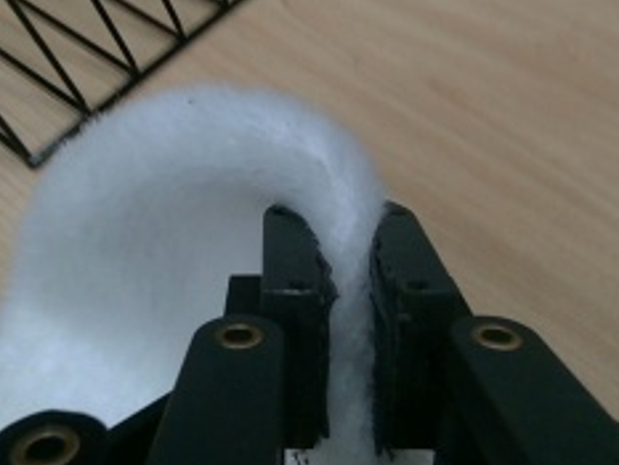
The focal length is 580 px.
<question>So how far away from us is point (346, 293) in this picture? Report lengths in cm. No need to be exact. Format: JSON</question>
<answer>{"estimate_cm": 10}</answer>
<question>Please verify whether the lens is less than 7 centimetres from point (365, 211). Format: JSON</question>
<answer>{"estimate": false}</answer>
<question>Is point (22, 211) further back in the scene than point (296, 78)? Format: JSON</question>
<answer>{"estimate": false}</answer>
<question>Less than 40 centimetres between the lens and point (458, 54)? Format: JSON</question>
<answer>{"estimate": true}</answer>
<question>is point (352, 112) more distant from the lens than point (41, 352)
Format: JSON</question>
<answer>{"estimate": true}</answer>
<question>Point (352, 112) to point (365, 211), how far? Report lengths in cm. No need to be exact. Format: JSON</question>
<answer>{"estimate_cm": 17}</answer>
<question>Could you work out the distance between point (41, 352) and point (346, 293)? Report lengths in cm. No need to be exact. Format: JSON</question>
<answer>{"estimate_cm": 14}</answer>
